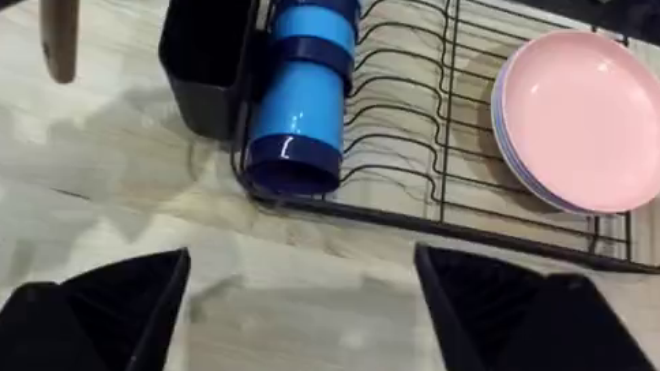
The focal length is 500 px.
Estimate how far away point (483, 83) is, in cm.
50.3
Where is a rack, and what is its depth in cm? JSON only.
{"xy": [442, 127], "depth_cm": 48.5}
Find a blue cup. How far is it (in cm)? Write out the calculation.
Position in the image: (303, 85)
Edges: (291, 192), (304, 63)
Size in the image = sqrt((304 - 291)**2 + (192 - 63)**2) = 130 px
True size ~ 10.3 cm
Depth = focal length * true size / size in the image = 500 * 10.3 / 130 = 39.6 cm
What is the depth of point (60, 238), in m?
0.403
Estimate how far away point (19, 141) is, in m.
0.415
